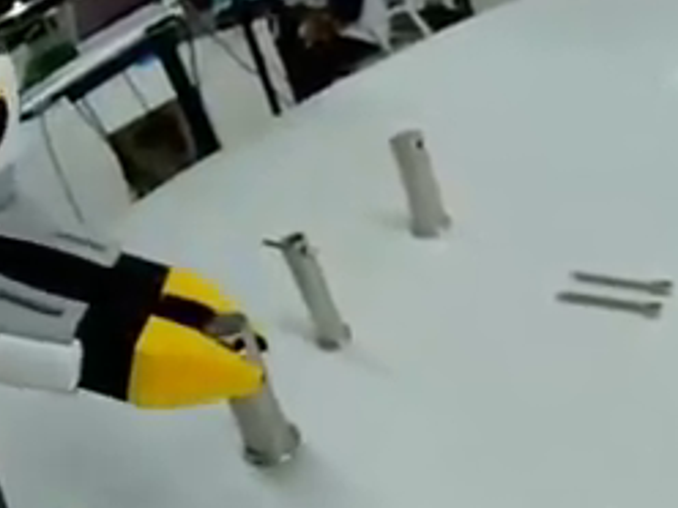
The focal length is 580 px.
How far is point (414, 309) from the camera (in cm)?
30.6
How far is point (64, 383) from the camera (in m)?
0.165
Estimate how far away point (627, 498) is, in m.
0.180
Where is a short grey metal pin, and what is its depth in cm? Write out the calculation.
Location: (433, 219)
Edges: (402, 131), (434, 236)
Apparent span = √((434 − 402)² + (236 − 131)²) = 110 px
Real span ≈ 6.9 cm
Distance = focal length × real span ÷ apparent span = 580 × 6.9 ÷ 110 = 36.4 cm
